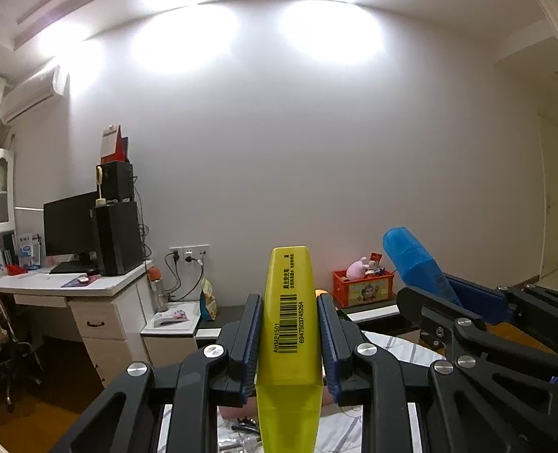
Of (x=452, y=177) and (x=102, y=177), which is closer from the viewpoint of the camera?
(x=102, y=177)

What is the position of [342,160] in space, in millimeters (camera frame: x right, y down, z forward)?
(387, -409, 1513)

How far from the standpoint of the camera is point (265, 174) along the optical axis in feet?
4.846

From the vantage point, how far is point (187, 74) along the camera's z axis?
53.79 inches

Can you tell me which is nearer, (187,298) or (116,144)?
(116,144)

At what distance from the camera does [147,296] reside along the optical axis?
1.269 m

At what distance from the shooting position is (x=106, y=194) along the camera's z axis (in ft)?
3.660

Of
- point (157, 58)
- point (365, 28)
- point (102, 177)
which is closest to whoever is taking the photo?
point (102, 177)

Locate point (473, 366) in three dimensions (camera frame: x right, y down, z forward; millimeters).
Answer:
(63, 45, 56)

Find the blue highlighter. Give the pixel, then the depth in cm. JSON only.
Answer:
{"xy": [416, 264], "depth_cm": 12.4}

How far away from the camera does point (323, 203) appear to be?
152.5cm

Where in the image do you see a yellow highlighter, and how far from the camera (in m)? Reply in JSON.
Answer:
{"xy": [288, 353], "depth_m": 0.089}

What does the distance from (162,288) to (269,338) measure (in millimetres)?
1484

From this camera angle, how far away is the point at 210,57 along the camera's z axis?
136.9 cm

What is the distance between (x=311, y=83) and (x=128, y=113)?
1.199m

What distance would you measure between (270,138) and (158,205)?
78.2 centimetres

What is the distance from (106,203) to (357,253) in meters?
1.485

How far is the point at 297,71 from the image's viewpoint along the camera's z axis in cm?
143.2

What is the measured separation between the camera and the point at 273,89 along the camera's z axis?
56.35 inches

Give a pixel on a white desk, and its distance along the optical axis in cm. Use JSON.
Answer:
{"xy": [84, 289], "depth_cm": 89.3}
